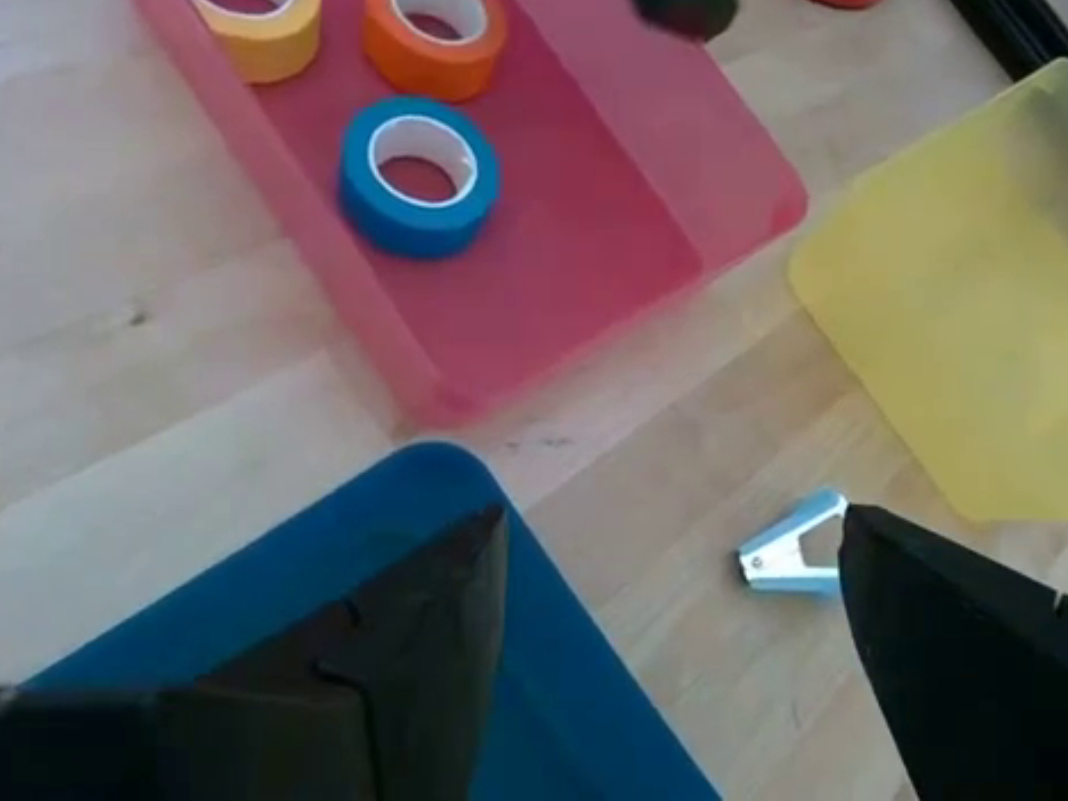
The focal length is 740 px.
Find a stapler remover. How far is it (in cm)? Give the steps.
Location: (790, 548)
Edge pixels: (788, 592), (794, 505)
Apparent size = √((794 − 788)² + (592 − 505)²) = 87 px
True size ≈ 3.6 cm
Depth = focal length × true size ÷ apparent size = 740 × 3.6 ÷ 87 = 30.6 cm
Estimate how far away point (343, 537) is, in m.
0.237
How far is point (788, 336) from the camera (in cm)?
37.0
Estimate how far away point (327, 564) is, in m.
0.250
